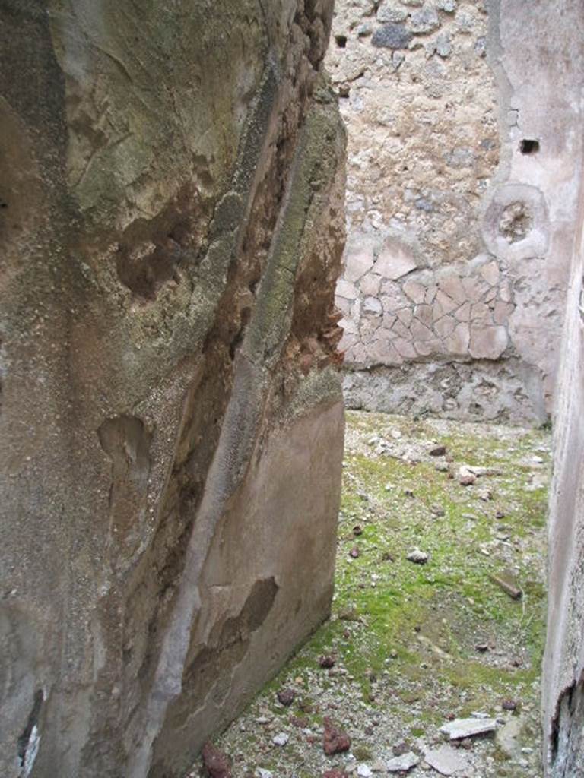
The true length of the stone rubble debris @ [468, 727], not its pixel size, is 0.14m.
